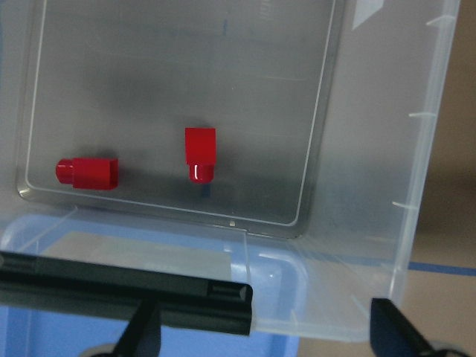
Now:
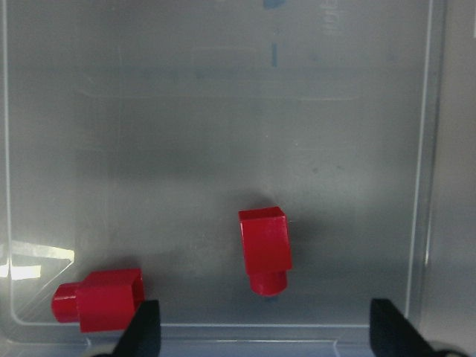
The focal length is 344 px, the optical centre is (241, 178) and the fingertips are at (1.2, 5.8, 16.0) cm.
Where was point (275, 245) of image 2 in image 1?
[207, 146]
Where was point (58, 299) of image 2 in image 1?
[60, 166]
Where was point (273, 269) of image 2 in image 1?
[204, 162]
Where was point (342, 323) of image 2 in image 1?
[252, 218]
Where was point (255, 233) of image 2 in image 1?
[194, 137]
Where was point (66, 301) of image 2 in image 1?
[66, 168]
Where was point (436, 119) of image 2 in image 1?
[330, 86]
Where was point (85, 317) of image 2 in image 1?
[76, 179]
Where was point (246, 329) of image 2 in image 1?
[184, 212]
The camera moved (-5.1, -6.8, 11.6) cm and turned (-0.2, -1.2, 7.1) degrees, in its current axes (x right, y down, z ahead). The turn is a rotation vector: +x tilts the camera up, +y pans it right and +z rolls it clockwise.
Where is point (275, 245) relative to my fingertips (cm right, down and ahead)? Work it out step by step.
Match in image 1: (207, 146)
Lens distortion: small
Corrected for the turn = (207, 146) rotated by (0.2, 1.2, -7.1) degrees = (210, 149)
Disparity in y = 149 - 245 = -96 px
Pixels from centre = 149 - 178 = -29 px
Depth = (focal length * move down - pixels from centre * move ahead) / disparity = (344 * (-6.8) - (-29) * 11.6) / (-96) = (-2339.2 - (-336.4)) / (-96) = -2002.8 / (-96) = 20.9 cm
Right of the camera = (x - centre x) * depth / focal length = (275 - 241) * 20.9 / 344 = 2.1 cm
Down from the camera = (y - centre y) * depth / focal length = (245 - 178) * 20.9 / 344 = 4.1 cm
Offset = (right, down, depth) - fingertips = (2.1, 4.1, 20.9) - (1.2, 5.8, 16.0) = (0.9, -1.7, 4.9) cm
Between the fingers? no
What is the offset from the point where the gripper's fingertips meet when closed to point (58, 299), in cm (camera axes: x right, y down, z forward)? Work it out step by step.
Match in image 1: (60, 166)
Lens distortion: small
Corrected for the turn = (60, 166) rotated by (0.2, 1.2, -7.1) degrees = (69, 187)
Disparity in y = 187 - 299 = -112 px
Pixels from centre = 187 - 178 = 9 px
Depth = (focal length * move down - pixels from centre * move ahead) / disparity = (344 * (-6.8) - 9 * 11.6) / (-112) = (-2339.2 - 104.4) / (-112) = -2443.6 / (-112) = 21.8 cm
Right of the camera = (x - centre x) * depth / focal length = (58 - 241) * 21.8 / 344 = -11.6 cm
Down from the camera = (y - centre y) * depth / focal length = (299 - 178) * 21.8 / 344 = 7.7 cm
Offset = (right, down, depth) - fingertips = (-11.6, 7.7, 21.8) - (1.2, 5.8, 16.0) = (-12.8, 1.9, 5.8) cm
Between the fingers? no
